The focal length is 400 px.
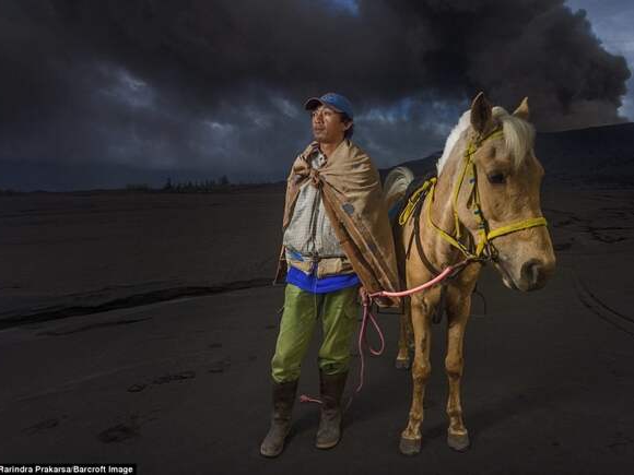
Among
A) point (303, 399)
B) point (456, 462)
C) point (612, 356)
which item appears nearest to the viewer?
point (456, 462)

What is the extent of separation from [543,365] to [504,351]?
456 mm

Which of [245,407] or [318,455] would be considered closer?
[318,455]

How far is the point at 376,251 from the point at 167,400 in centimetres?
230

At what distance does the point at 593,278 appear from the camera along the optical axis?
24.9 ft

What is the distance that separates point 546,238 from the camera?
6.50 ft

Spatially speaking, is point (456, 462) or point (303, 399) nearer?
point (456, 462)

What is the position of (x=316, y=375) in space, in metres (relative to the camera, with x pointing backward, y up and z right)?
(-4.00, -1.37, 0.00)

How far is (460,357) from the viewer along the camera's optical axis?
2722mm

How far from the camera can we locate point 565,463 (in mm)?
2519

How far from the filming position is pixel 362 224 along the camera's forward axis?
253 cm

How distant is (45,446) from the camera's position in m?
2.87

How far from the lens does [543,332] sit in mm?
4977

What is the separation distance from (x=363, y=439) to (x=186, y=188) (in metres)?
32.6

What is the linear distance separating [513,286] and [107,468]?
269cm

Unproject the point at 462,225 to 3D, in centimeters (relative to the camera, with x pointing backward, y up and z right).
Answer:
(-242, 7, 88)

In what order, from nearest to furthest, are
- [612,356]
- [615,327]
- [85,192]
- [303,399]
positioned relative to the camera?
1. [303,399]
2. [612,356]
3. [615,327]
4. [85,192]

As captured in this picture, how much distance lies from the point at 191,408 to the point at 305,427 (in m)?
1.00

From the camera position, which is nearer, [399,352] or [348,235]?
[348,235]

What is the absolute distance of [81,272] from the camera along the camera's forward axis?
8.02 meters

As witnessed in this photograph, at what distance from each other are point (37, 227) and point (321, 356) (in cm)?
1357

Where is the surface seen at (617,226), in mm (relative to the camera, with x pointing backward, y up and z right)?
(-14063, 388, 10641)

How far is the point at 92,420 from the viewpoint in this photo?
3169 millimetres
